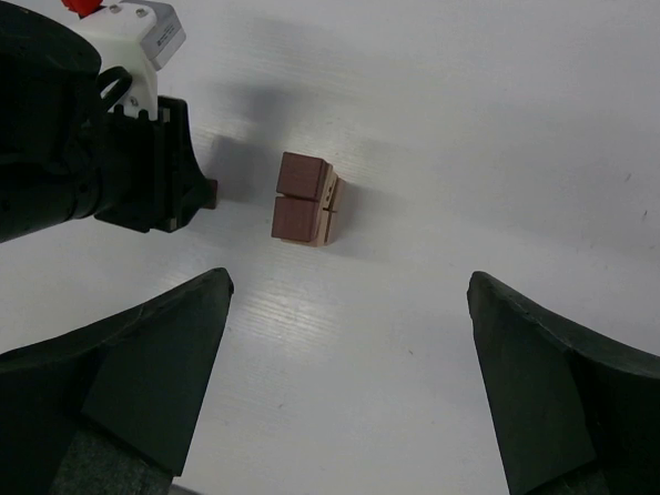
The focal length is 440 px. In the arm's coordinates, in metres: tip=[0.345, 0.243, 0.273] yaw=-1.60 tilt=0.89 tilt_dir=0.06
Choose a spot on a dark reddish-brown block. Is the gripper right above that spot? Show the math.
Dark reddish-brown block: pixel (295, 218)
Going straight down, the gripper lands at: (393, 249)
Gap right in the picture ≈ -0.063 m
Gap up in the picture ≈ 0.027 m
Picture right, in the arm's axes = (cos(yaw), sin(yaw)) = (cos(-1.60), sin(-1.60)) = (-0.029, -1.000)
Picture up, in the arm's axes = (-sin(yaw), cos(yaw)) = (1.000, -0.029)
Move = gap right × picture right + gap up × picture up = -0.063 × (-0.029, -1.000) + 0.027 × (1.000, -0.029) = (0.029, 0.062) m
New position = tip + move = (0.345, 0.243) + (0.029, 0.062) = (0.374, 0.305) m
Distance to move = √(0.029² + 0.062²) = 0.068 m
Lined up (within 0.02 m)? 0.068 ≥ 0.02, so no
